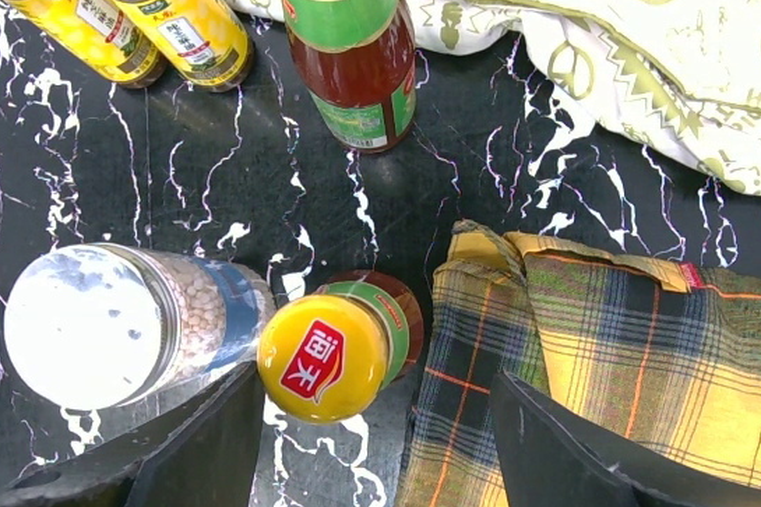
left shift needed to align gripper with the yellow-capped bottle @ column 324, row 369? yes
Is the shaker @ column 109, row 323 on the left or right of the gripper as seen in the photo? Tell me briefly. My answer: left.
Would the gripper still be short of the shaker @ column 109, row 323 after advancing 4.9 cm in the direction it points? no
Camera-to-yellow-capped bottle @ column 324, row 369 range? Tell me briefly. Around 13.6 cm.
